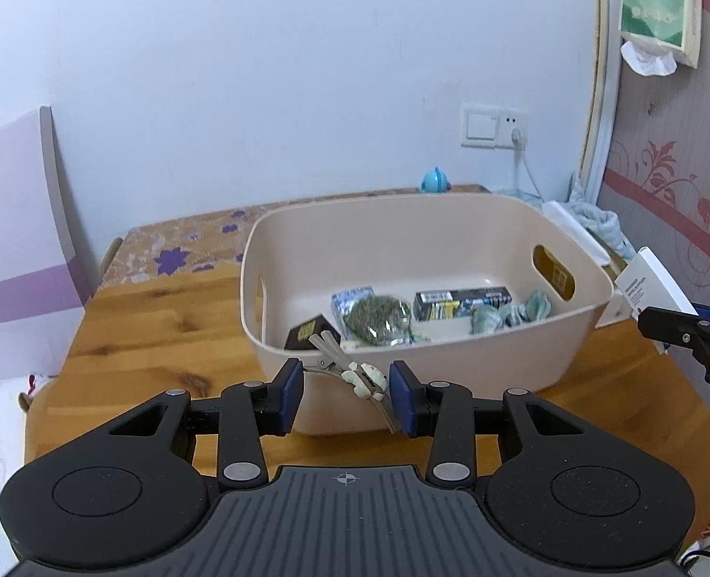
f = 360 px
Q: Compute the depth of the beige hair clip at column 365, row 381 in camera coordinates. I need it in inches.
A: 6.0in.
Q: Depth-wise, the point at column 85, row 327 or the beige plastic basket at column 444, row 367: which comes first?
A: The beige plastic basket at column 444, row 367.
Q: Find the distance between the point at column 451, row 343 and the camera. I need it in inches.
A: 7.8in.
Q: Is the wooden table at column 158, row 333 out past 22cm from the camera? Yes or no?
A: Yes.
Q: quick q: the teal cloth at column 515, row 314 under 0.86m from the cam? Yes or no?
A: Yes.
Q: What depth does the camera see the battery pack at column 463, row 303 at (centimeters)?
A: 36.8cm.
